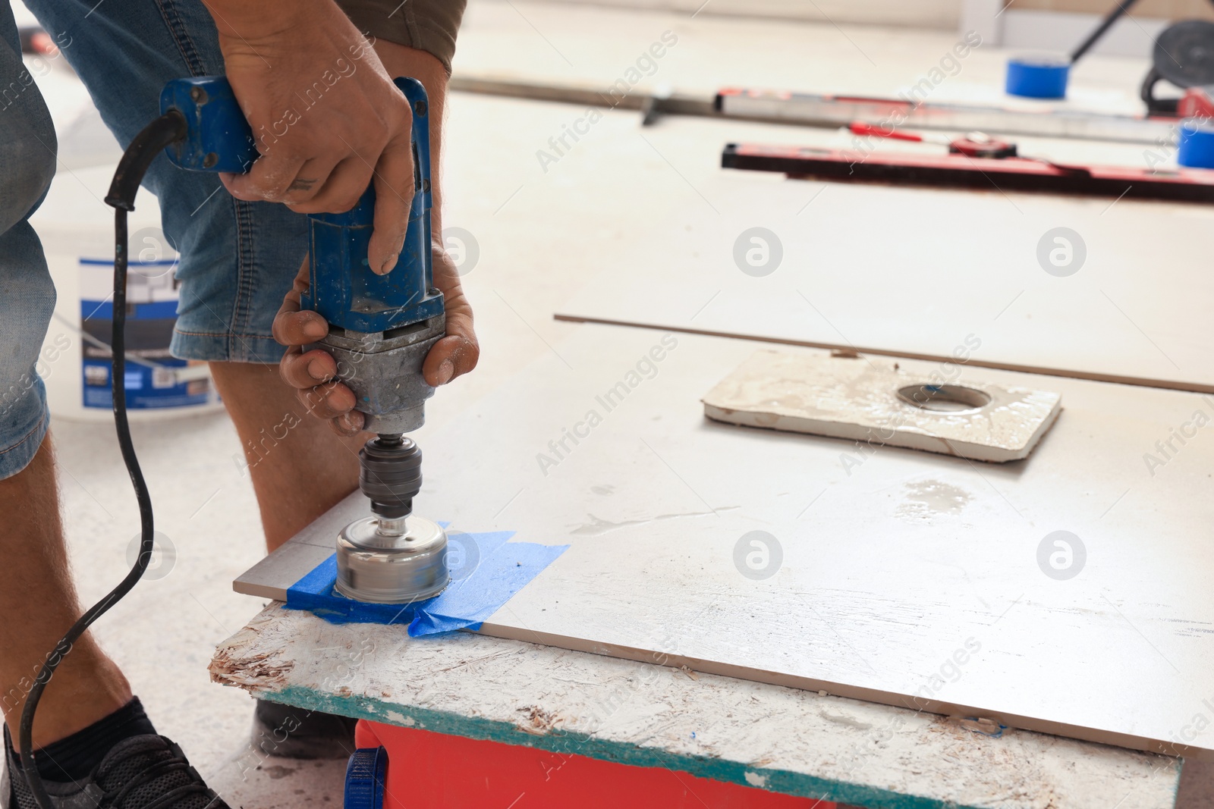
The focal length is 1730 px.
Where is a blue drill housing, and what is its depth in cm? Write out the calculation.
Location: (325, 232)
Edges: (170, 81), (442, 311)
Size in the image = sqrt((442 - 170)^2 + (311 - 81)^2) = 356 px
True size ≈ 23.6 cm
Distance = focal length * true size / size in the image = 1730 * 23.6 / 356 = 114.7 cm
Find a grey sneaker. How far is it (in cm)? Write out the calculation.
Location: (301, 732)
Edges: (253, 724), (353, 740)
Size in the image = sqrt((353 - 253)^2 + (740 - 724)^2) = 101 px
True size ≈ 8.5 cm
Distance = focal length * true size / size in the image = 1730 * 8.5 / 101 = 145.6 cm
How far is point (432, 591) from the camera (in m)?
1.236
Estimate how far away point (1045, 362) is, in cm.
166.2
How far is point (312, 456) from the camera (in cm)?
142.2
